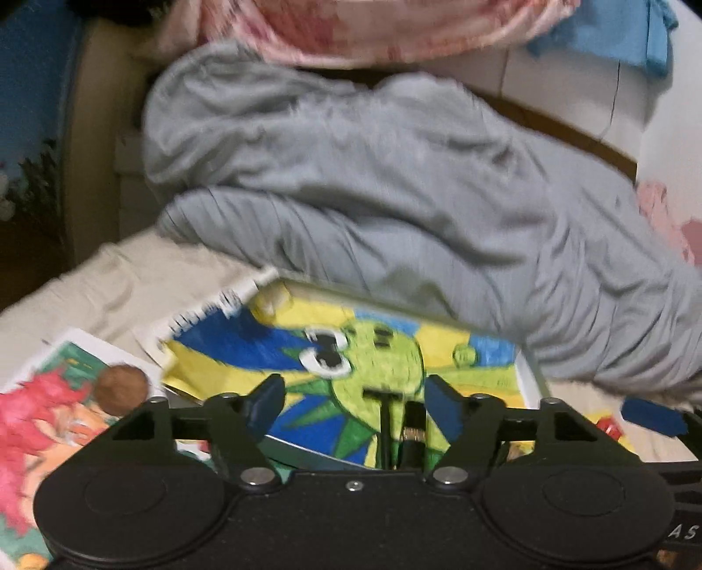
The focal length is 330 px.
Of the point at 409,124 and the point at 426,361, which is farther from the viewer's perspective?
the point at 409,124

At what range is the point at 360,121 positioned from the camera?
0.524m

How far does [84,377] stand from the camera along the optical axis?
0.226 m

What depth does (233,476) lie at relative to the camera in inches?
2.17

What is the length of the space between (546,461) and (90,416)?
306mm

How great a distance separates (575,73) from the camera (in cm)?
82.9

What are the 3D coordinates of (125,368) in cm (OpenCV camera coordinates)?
(-22.5, 6.5, 25.7)

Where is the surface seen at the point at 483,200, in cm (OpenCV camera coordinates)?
(18.8, -15.0, 44.4)

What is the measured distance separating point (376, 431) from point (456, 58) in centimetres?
126.3

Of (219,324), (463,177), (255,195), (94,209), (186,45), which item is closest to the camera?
(219,324)

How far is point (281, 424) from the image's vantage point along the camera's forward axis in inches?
10.01

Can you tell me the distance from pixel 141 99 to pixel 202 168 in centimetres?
68.4

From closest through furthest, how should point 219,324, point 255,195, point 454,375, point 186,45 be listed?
point 219,324, point 454,375, point 255,195, point 186,45

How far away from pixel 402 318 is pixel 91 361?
0.374 m

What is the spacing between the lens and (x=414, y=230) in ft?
1.471

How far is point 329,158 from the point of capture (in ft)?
1.536

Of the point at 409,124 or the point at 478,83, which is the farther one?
the point at 478,83

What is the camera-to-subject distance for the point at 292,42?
2.673 ft

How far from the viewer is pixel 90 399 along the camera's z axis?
0.210m

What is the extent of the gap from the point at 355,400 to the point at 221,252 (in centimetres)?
36.2

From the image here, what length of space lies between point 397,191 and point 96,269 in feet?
1.587

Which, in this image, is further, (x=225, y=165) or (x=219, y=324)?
(x=225, y=165)

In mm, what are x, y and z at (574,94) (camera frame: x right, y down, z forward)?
(852, -810, 870)
